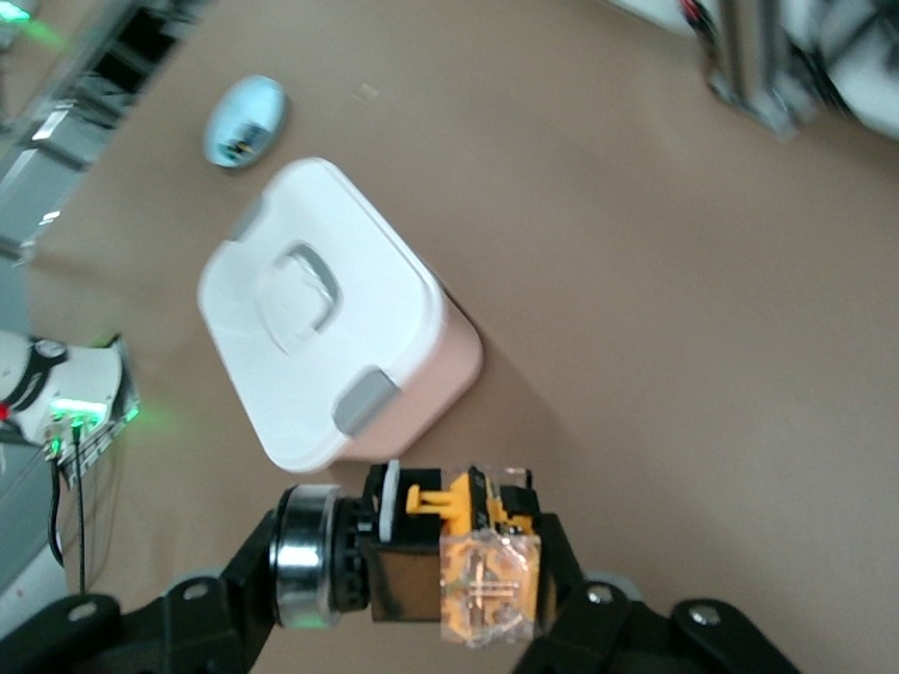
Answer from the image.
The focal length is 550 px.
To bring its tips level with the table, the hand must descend 15 inches.
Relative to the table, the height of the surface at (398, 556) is 16 inches.
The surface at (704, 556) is 0 inches above the table.
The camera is 21 inches above the table.
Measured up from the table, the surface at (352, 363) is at 6 inches.
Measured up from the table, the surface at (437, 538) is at 16 inches.
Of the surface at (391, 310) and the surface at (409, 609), the surface at (391, 310) is lower.
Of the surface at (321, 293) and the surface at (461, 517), the surface at (461, 517) is higher.
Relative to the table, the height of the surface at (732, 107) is 0 inches.
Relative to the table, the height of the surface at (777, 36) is 3 inches.
